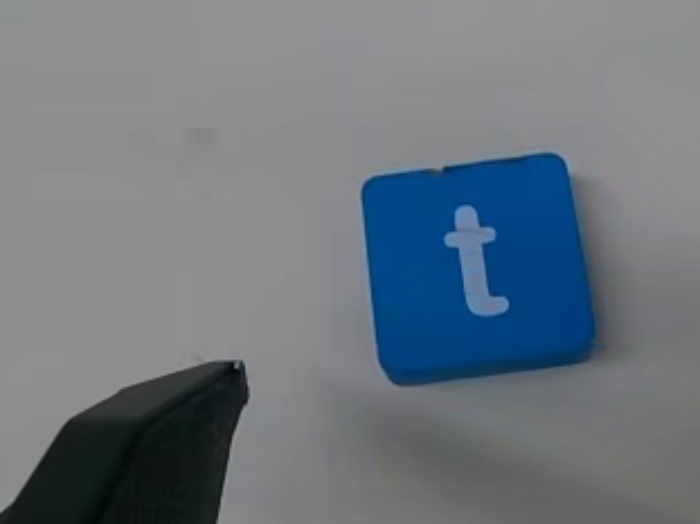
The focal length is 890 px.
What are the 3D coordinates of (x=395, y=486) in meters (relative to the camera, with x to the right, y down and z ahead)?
(0.007, 0.033, 0.130)

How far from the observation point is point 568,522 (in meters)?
0.12

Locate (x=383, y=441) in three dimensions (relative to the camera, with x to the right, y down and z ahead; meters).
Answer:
(0.005, 0.027, 0.133)

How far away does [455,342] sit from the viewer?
0.13 m

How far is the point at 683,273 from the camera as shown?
0.14 metres

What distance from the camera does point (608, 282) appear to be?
137mm

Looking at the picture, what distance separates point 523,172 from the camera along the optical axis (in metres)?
0.13

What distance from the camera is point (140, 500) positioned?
73mm

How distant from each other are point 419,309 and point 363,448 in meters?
0.02

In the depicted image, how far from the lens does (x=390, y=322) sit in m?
0.13

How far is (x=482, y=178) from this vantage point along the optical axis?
0.13 metres

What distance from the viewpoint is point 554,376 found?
0.13 meters

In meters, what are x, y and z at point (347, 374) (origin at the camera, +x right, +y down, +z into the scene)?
(0.000, 0.018, 0.139)
